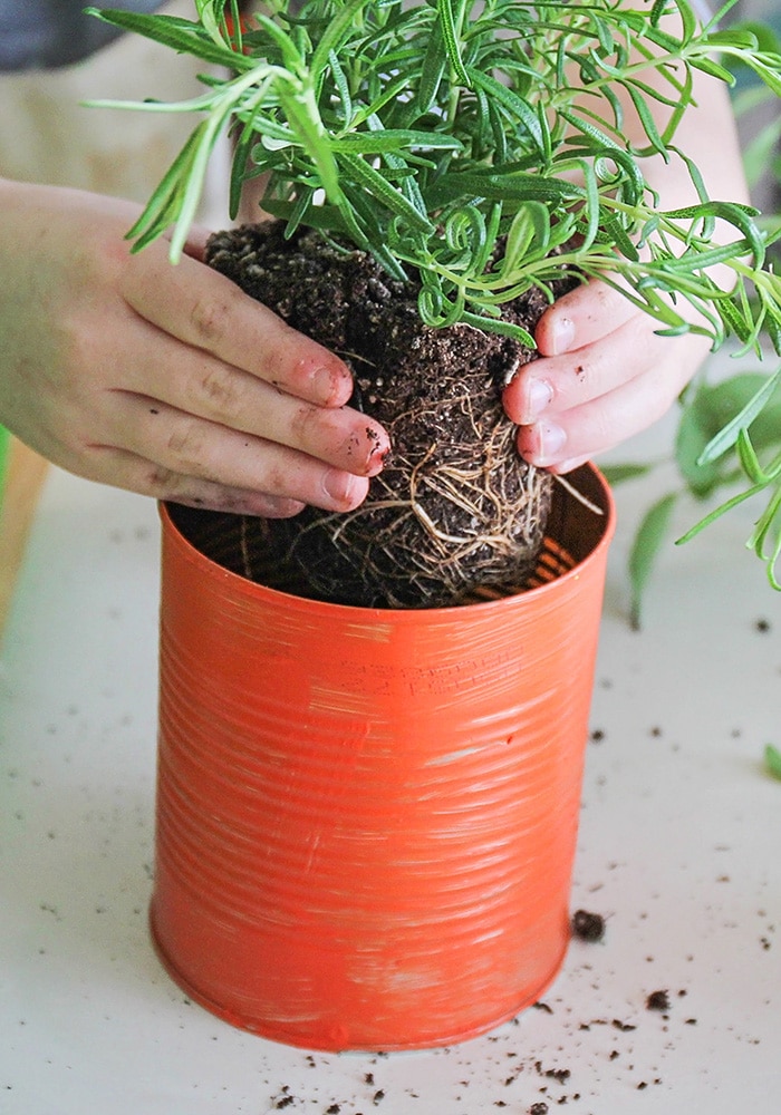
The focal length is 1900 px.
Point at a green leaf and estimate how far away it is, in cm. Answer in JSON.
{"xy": [172, 35], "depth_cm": 35.2}
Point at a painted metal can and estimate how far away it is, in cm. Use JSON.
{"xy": [374, 796], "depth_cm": 44.8}
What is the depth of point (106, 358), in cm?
44.4
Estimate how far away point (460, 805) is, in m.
0.455
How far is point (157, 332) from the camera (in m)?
0.441
